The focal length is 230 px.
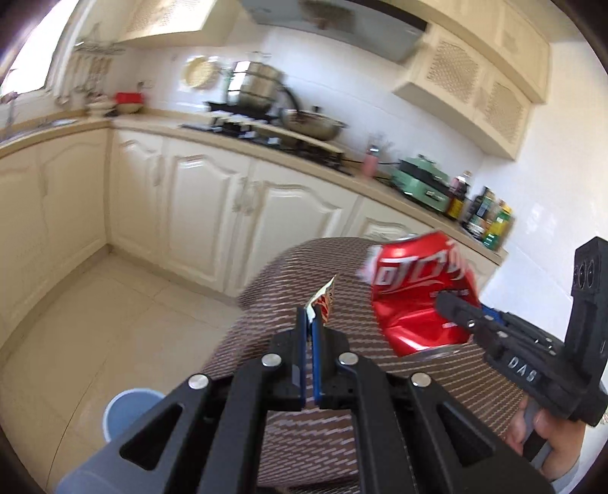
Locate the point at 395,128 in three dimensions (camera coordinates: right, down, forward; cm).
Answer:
(51.5, -71.7, 113.7)

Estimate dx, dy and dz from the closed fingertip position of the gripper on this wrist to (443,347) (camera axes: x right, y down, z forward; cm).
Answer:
(11.1, 4.2, 2.5)

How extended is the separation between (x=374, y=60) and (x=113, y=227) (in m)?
1.747

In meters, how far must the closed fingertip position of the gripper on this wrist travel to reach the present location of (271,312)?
0.156

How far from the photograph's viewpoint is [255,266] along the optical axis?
39.43 inches

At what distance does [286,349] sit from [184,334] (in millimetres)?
1028

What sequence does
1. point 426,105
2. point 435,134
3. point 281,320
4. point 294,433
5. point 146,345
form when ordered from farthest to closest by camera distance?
point 435,134 → point 426,105 → point 146,345 → point 281,320 → point 294,433

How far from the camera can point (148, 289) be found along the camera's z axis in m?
1.006

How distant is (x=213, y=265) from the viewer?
3.351 ft

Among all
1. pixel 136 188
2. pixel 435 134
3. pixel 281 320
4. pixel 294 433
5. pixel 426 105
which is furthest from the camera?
pixel 435 134

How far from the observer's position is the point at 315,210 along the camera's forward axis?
2.805ft

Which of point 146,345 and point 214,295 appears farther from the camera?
point 214,295

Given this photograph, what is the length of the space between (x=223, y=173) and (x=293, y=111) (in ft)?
1.227

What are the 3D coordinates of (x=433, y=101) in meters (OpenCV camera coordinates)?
(0.627, -0.752, 0.849)

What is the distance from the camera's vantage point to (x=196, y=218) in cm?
91.4

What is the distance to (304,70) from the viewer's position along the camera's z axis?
1032 millimetres

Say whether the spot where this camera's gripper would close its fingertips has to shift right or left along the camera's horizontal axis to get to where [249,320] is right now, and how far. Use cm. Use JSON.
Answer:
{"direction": "left", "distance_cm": 7.5}

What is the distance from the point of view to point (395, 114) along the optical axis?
3.612 feet

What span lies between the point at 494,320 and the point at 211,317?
3.726 ft

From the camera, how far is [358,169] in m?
1.212

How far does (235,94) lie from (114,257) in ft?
3.718

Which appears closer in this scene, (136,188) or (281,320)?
(281,320)

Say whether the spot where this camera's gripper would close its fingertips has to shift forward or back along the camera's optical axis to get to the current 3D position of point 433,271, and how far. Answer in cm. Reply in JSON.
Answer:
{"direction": "forward", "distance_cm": 3.1}

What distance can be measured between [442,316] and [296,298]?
17.9cm

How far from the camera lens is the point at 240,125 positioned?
91.4 centimetres

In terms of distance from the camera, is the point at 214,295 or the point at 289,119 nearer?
the point at 289,119

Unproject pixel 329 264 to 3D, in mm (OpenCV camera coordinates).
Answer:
(39, 18, 390)
